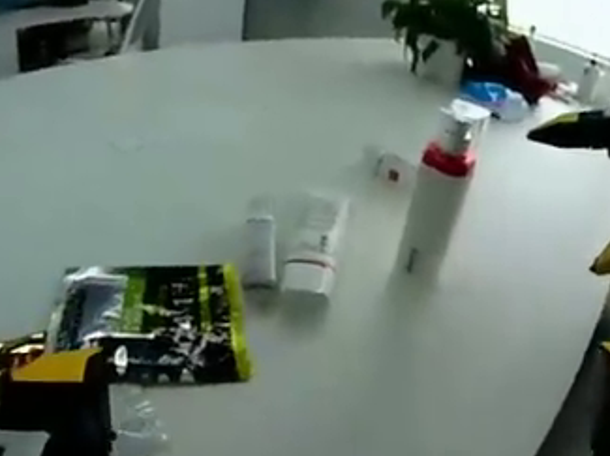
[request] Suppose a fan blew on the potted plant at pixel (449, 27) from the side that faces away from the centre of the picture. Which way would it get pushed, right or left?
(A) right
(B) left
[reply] B
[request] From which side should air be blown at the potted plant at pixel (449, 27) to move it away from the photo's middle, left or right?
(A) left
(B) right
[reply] A
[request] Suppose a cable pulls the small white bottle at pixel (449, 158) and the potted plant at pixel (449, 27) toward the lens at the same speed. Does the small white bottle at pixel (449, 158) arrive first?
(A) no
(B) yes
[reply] B
